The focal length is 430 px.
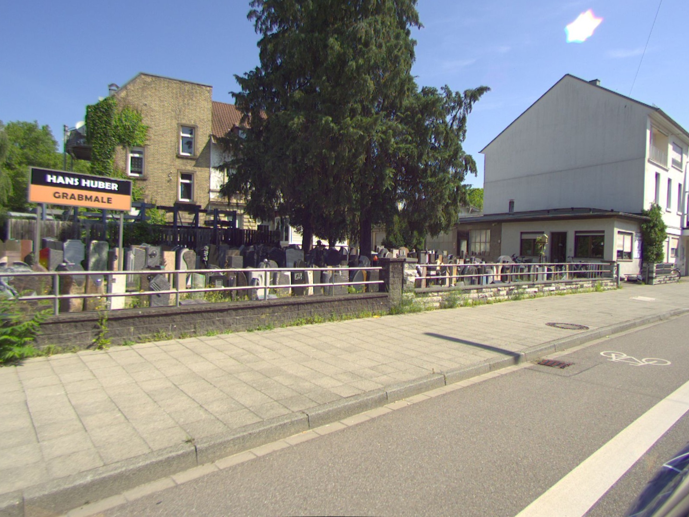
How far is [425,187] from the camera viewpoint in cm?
1349

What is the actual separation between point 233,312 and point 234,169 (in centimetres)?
1203

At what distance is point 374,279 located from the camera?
862cm

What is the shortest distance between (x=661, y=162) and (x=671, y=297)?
649 inches

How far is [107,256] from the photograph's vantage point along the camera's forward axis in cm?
1219

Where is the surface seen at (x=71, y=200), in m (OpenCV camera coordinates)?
(-7.49, -1.52, 11.50)

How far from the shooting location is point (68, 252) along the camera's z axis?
14303mm

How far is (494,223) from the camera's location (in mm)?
29125

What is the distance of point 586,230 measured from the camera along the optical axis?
24130mm

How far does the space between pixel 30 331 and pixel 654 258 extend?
31.0m

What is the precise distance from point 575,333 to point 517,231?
21221 mm

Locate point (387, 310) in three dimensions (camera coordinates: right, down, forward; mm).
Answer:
(879, 1028, 8817)

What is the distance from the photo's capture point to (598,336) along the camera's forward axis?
8162 mm

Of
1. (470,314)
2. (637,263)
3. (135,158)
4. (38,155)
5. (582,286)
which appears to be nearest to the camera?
(470,314)

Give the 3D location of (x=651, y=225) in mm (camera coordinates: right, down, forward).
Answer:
(18161, -1910, 25822)

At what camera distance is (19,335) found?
4.76 meters

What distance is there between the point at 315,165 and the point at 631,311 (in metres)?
9.33

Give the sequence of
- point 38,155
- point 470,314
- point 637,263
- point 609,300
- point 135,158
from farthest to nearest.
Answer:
1. point 38,155
2. point 135,158
3. point 637,263
4. point 609,300
5. point 470,314

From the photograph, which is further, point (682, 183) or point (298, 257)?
point (682, 183)

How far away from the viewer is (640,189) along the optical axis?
2623 cm

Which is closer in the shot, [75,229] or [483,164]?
[75,229]

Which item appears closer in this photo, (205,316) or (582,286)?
(205,316)

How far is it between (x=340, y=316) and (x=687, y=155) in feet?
119
